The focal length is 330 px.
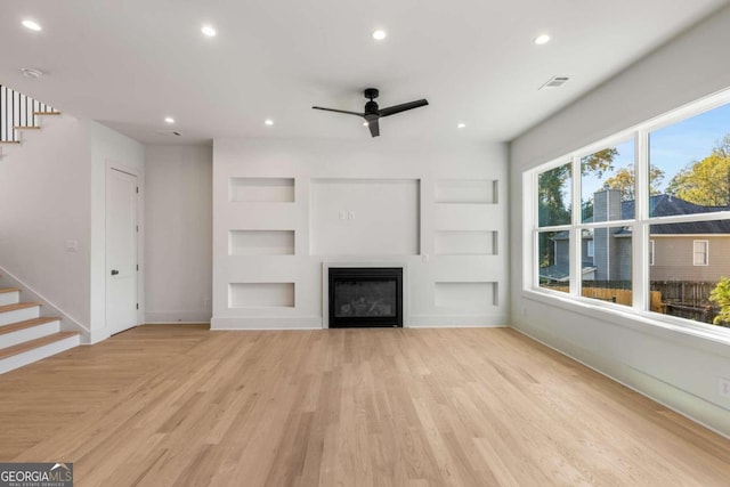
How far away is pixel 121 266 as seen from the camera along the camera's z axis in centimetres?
473

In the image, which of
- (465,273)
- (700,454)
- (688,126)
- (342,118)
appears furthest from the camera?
(465,273)

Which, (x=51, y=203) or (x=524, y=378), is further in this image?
(x=51, y=203)

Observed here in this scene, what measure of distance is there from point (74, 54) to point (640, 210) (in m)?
5.02

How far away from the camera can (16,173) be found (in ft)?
13.5

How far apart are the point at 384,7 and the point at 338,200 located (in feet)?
10.1

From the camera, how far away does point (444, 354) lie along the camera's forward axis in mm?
3766

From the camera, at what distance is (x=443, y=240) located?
515 centimetres

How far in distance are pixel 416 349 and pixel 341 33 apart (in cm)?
332

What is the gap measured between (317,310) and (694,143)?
4.44 m

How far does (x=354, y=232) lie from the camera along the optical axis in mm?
5098

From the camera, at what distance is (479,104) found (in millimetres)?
3695

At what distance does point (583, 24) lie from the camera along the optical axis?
2332 mm

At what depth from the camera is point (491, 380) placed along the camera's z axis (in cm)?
302

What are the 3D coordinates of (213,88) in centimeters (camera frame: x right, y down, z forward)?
(-155, -159, 333)

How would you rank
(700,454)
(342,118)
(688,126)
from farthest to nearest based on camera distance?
(342,118) > (688,126) > (700,454)

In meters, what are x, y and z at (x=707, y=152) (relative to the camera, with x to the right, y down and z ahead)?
(2.55, -0.68, 2.43)

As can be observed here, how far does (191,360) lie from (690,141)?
16.4 feet

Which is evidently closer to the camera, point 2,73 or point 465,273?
point 2,73

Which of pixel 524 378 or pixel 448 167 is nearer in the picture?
pixel 524 378

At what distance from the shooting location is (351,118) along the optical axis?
13.4 feet

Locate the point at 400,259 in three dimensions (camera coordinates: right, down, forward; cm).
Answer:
(56, 25, 504)

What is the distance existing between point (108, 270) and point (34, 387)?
1885 millimetres
